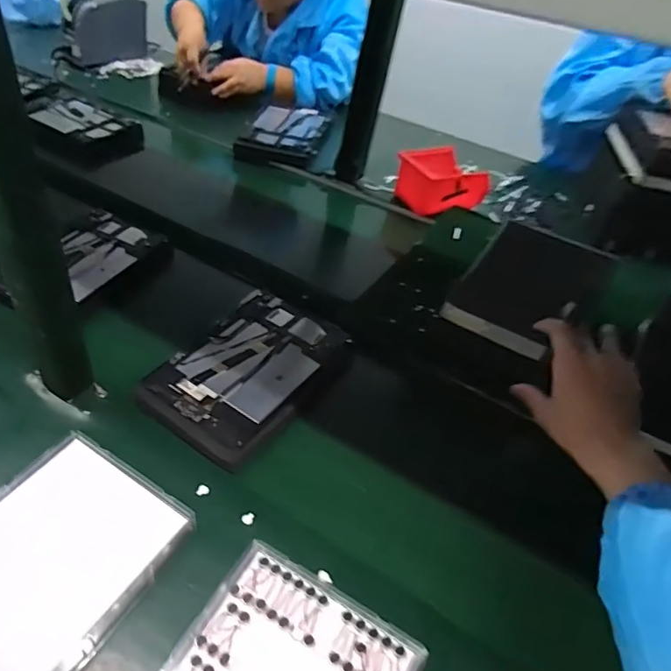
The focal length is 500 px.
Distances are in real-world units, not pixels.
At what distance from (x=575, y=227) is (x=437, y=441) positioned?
568 mm

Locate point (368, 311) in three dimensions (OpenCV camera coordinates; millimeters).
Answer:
(36, -24, 712)

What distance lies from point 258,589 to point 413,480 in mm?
285

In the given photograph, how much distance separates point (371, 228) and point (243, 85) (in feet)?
1.38

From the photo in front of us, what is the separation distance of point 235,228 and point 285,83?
36.8 centimetres

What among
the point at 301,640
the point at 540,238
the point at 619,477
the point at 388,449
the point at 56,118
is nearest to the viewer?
the point at 301,640

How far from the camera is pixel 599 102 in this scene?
112.4 centimetres

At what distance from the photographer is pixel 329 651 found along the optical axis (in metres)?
0.37

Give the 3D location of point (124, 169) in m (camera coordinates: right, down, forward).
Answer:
(-0.522, -0.393, 1.222)

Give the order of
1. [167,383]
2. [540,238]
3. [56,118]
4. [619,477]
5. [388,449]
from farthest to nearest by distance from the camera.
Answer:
[56,118] > [540,238] > [388,449] > [167,383] > [619,477]

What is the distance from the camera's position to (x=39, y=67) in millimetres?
1448

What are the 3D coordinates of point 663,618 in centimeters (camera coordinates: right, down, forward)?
(19.0, 17.1, 31.2)

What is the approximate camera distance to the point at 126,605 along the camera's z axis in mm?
367

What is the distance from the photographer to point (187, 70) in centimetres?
112.2

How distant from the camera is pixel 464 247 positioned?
891mm

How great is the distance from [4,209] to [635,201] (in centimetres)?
92.3

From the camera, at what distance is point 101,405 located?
0.52 m

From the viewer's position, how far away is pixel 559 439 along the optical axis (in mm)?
502

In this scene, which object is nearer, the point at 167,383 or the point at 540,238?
the point at 167,383

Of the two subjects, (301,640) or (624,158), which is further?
(624,158)

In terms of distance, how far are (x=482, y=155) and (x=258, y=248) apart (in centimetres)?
59.2

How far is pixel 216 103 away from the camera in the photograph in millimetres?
1253
